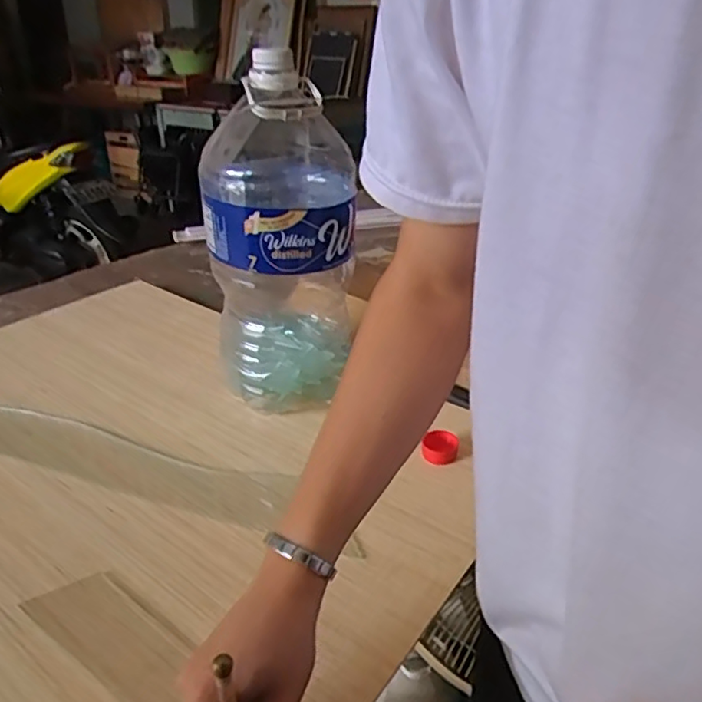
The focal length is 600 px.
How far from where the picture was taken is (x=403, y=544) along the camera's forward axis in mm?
565

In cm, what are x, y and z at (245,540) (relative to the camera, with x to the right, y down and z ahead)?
(-9.8, 17.8, 57.4)

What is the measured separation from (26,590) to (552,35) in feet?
1.844

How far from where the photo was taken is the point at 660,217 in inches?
7.38

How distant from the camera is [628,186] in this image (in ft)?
0.655

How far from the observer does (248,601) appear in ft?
1.309

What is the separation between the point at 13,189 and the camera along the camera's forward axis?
254.9 cm

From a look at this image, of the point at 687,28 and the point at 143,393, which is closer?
the point at 687,28

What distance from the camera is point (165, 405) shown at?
30.41 inches

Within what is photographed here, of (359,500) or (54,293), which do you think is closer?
(359,500)

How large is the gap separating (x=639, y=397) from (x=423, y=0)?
18.8 cm

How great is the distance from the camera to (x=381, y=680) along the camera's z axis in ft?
1.482

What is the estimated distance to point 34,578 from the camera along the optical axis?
0.534 meters

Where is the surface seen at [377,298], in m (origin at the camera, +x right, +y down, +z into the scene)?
(0.019, -0.038, 0.444)

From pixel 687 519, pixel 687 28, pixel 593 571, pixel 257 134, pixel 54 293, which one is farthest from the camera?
pixel 54 293

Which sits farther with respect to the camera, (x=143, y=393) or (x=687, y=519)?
(x=143, y=393)

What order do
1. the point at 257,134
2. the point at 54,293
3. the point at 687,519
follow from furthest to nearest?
the point at 54,293 → the point at 257,134 → the point at 687,519

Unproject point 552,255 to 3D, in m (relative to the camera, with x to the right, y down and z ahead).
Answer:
(0.082, -0.039, 0.244)

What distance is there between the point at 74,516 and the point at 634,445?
570mm

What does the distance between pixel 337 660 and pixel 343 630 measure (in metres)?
0.026

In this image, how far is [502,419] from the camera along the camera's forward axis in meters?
0.306

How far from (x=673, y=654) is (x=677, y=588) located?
37mm

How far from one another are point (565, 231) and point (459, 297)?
0.194 m
